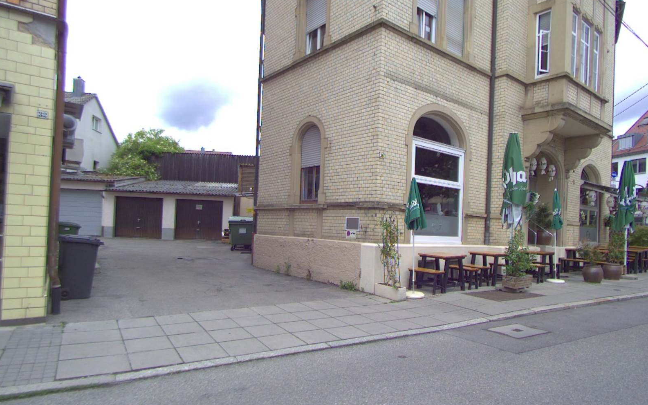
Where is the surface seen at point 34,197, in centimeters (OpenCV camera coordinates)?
(-377, -6, 514)

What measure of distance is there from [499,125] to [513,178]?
8.86 ft

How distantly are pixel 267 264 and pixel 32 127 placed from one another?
283 inches

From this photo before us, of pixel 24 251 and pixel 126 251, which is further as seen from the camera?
pixel 126 251

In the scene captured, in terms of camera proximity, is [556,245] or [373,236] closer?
[373,236]

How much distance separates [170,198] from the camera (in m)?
21.6

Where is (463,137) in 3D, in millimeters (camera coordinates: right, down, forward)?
(3684, -1659, 10817)

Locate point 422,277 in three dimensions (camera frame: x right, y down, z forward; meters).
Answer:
(2.25, 1.66, 9.21)

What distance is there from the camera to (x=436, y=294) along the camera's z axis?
7.94 meters

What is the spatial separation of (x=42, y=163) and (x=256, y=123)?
7.93 metres

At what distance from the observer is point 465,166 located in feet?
35.5

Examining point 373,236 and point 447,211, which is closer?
point 373,236

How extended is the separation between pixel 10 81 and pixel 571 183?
15.8 m

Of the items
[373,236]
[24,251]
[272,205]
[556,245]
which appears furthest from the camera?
[556,245]

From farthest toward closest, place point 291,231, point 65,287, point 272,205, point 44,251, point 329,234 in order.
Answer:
point 272,205 > point 291,231 > point 329,234 > point 65,287 > point 44,251

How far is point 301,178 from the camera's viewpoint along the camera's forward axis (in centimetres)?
1092

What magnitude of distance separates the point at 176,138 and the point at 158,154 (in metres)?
2.62

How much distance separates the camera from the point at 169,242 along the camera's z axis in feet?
60.6

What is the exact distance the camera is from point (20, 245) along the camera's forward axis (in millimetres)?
5034

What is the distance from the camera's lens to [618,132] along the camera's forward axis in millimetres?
49270

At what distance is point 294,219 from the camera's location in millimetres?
10704

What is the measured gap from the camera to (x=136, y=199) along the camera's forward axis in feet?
70.8

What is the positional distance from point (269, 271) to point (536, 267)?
7.03m
